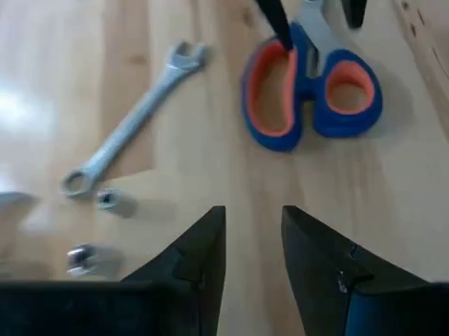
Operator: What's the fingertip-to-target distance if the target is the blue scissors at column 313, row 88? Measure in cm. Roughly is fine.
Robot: 10 centimetres
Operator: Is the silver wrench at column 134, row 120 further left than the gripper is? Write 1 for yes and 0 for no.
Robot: 1
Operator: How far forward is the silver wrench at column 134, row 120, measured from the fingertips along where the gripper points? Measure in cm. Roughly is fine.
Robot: 12 centimetres
